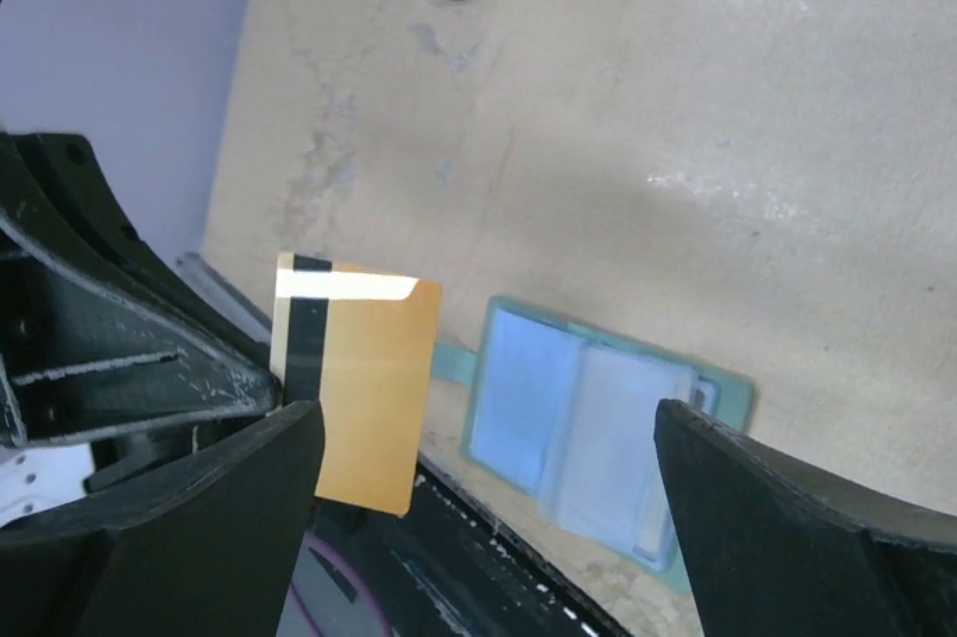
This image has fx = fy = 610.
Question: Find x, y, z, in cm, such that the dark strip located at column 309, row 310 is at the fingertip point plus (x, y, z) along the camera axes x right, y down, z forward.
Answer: (-5.7, -2.6, 4.2)

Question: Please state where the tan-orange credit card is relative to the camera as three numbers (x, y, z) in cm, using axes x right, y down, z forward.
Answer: (-4.4, 0.5, 19.0)

